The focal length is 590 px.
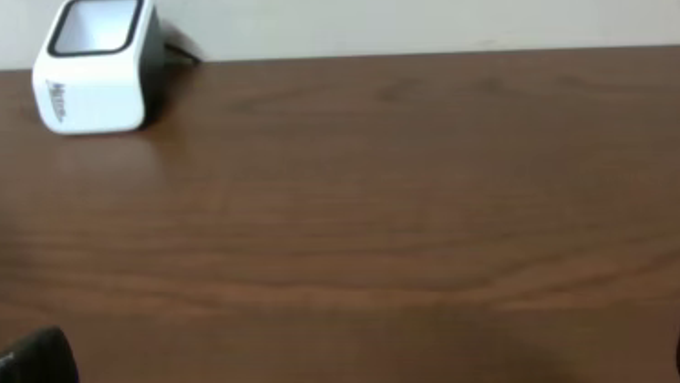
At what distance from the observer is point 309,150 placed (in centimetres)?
45.8

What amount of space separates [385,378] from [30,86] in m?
0.49

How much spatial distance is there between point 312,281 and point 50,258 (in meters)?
0.17

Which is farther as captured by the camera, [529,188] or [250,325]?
[529,188]

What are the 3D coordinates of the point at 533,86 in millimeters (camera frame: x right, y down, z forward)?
(174, -94, 520)

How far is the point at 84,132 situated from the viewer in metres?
0.50

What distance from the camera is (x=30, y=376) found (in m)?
0.09

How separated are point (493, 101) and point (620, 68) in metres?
0.14

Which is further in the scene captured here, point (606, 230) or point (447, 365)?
point (606, 230)

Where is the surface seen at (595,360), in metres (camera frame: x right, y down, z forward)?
(0.122, 0.080, 0.282)

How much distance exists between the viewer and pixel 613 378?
273 millimetres

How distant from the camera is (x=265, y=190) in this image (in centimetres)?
41.9

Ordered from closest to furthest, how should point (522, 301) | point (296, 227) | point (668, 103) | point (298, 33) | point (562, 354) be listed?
1. point (562, 354)
2. point (522, 301)
3. point (296, 227)
4. point (668, 103)
5. point (298, 33)

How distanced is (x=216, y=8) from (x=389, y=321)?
15.60 inches

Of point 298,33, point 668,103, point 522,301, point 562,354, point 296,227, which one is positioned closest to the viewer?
point 562,354

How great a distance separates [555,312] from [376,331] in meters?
0.09

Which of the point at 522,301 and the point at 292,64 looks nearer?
the point at 522,301

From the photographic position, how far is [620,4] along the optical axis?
55.4cm

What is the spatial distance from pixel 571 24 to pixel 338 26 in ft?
0.76

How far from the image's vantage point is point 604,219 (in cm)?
36.5

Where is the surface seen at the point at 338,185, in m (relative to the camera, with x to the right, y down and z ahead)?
(-0.001, -0.005, 0.416)

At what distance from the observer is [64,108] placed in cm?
48.6

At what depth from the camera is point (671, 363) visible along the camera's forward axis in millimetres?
277
